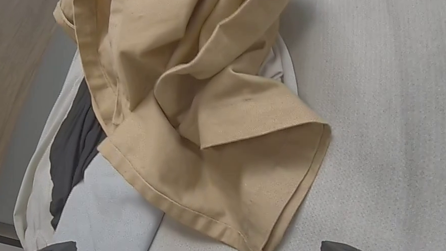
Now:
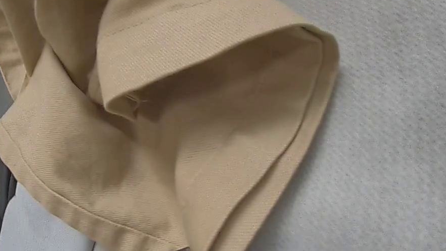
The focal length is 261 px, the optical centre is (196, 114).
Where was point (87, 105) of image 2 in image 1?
[178, 138]
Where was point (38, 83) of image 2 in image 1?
[144, 120]
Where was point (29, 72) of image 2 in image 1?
[130, 107]
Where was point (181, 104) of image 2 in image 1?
[243, 151]
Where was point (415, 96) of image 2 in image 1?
[362, 169]
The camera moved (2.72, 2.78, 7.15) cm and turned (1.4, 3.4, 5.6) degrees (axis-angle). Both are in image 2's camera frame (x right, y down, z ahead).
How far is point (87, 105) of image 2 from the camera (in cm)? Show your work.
In image 1: (178, 138)
Lens distortion: too large to triangulate
Estimated depth: about 10.0 cm
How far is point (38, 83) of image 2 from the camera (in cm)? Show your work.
In image 1: (144, 120)
Lens distortion: too large to triangulate
Estimated depth: about 10.4 cm
